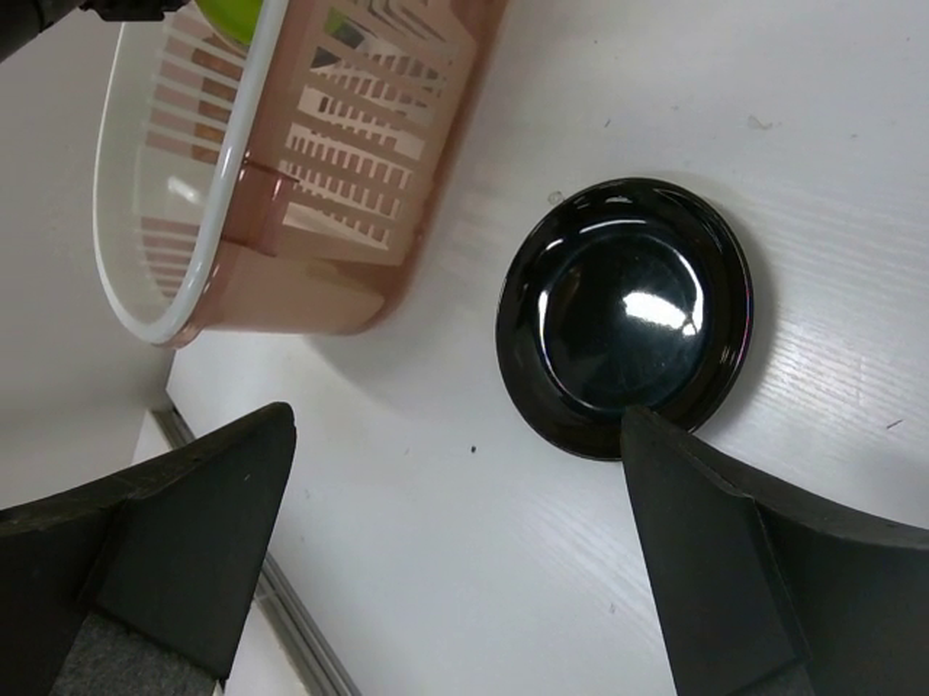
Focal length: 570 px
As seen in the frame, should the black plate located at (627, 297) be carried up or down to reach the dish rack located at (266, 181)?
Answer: Up.
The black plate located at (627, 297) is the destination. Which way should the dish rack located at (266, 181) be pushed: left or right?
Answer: Right.
